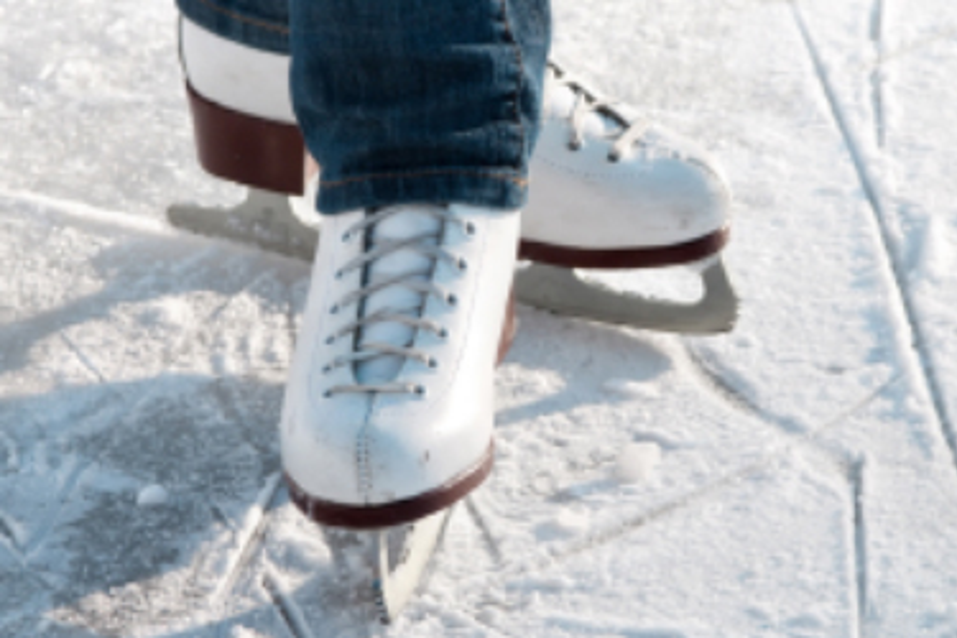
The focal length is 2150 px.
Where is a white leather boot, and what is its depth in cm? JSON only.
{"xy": [396, 363], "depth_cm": 93.0}
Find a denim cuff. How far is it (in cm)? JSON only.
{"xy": [424, 190], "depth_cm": 96.3}
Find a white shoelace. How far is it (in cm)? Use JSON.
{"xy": [404, 281], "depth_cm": 95.1}
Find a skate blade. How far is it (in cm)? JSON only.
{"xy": [631, 304], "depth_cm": 110.9}
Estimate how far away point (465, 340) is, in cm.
95.0
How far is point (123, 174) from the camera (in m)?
1.238
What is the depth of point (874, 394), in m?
1.050
